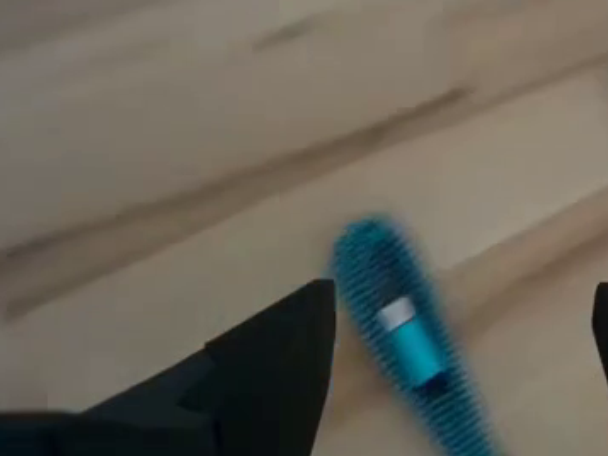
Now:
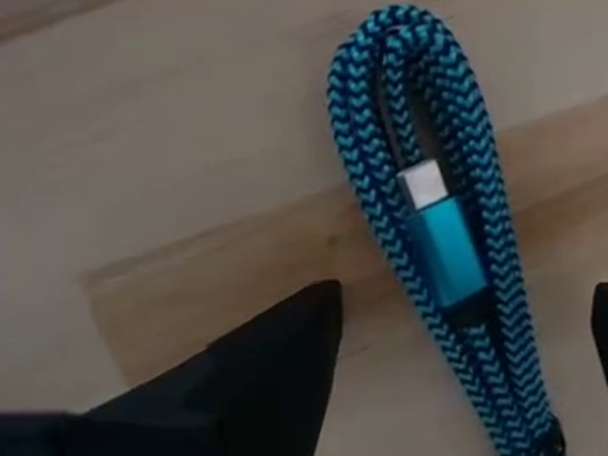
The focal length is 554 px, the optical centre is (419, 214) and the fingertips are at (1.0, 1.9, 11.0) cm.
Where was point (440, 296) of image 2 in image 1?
[414, 381]
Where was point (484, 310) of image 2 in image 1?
[443, 386]
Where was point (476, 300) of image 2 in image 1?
[437, 379]
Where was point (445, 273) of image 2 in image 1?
[413, 365]
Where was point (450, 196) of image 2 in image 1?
[415, 315]
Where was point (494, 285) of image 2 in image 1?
[447, 368]
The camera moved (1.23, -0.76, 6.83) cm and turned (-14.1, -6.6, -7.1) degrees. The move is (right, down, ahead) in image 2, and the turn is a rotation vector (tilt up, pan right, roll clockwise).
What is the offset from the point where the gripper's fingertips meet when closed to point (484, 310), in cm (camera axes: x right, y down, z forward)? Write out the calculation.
In image 1: (443, 386)
Lens distortion: small
Corrected for the turn = (443, 386) rotated by (14.1, 6.6, 7.1) degrees = (493, 251)
Shift in y = 251 - 310 = -59 px
Pixels from centre = 251 - 214 = 37 px
Depth = (focal length * move down - pixels from centre * move ahead) / shift = (554 * (-0.76) - 37 * 6.83) / (-59) = (-421.04 - 252.71) / (-59) = -673.75 / (-59) = 11.4 cm
Right of the camera = (x - centre x) * depth / focal length = (484 - 419) * 11.4 / 554 = 1.3 cm
Down from the camera = (y - centre y) * depth / focal length = (310 - 214) * 11.4 / 554 = 2.0 cm
Offset = (right, down, depth) - fingertips = (1.3, 2.0, 11.4) - (1.0, 1.9, 11.0) = (0.3, 0.1, 0.4) cm
Between the fingers? yes
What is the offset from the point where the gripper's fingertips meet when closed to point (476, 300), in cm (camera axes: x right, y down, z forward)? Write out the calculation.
In image 1: (437, 379)
Lens distortion: small
Corrected for the turn = (437, 379) rotated by (14.1, 6.6, 7.1) degrees = (488, 244)
Shift in y = 244 - 300 = -56 px
Pixels from centre = 244 - 214 = 30 px
Depth = (focal length * move down - pixels from centre * move ahead) / shift = (554 * (-0.76) - 30 * 6.83) / (-56) = (-421.04 - 204.9) / (-56) = -625.94 / (-56) = 11.2 cm
Right of the camera = (x - centre x) * depth / focal length = (476 - 419) * 11.2 / 554 = 1.2 cm
Down from the camera = (y - centre y) * depth / focal length = (300 - 214) * 11.2 / 554 = 1.7 cm
Offset = (right, down, depth) - fingertips = (1.2, 1.7, 11.2) - (1.0, 1.9, 11.0) = (0.2, -0.2, 0.2) cm
Between the fingers? yes
